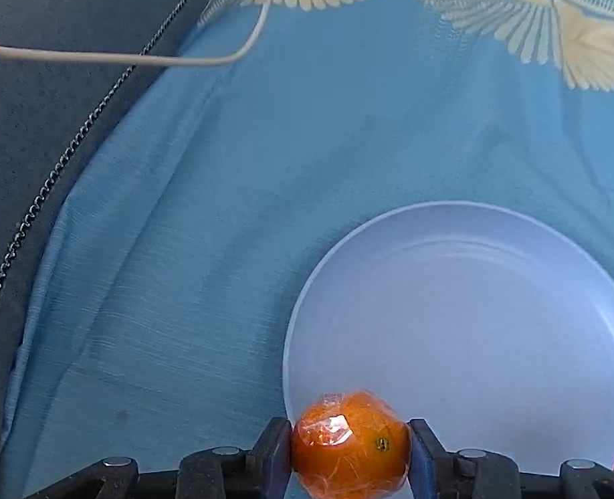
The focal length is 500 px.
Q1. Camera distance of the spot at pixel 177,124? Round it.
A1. Looks like 31 cm.

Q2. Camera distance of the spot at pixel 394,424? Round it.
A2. Looks like 13 cm.

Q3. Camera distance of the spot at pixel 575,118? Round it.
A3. Looks like 34 cm.

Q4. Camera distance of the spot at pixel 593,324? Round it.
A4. Looks like 24 cm.

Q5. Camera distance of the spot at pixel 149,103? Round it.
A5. Looks like 31 cm.

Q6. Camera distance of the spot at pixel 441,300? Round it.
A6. Looks like 25 cm.

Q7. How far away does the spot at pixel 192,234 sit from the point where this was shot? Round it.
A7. Somewhere near 27 cm.

